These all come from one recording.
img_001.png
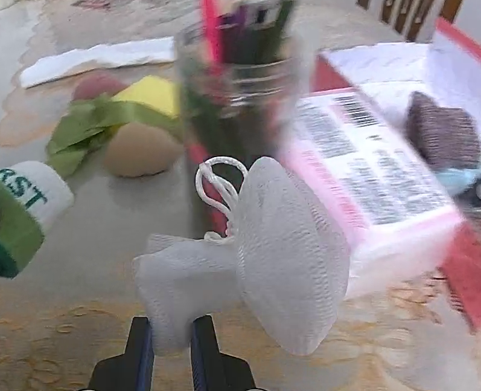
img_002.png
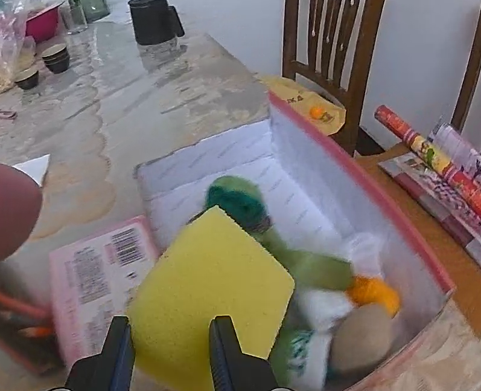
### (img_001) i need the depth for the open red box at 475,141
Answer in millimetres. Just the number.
257

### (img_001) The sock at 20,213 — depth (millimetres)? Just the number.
143

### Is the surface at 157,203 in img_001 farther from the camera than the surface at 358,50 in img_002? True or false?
false

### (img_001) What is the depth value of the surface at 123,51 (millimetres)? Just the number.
420

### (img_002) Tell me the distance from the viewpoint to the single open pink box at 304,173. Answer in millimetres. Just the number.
393

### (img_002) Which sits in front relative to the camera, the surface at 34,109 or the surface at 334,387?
surface at 334,387

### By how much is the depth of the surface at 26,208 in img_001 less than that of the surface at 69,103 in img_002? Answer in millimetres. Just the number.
460

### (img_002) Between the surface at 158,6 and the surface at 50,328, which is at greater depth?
surface at 158,6

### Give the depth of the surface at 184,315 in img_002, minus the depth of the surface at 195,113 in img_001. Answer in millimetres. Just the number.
-42

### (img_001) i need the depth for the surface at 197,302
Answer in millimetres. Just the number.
110

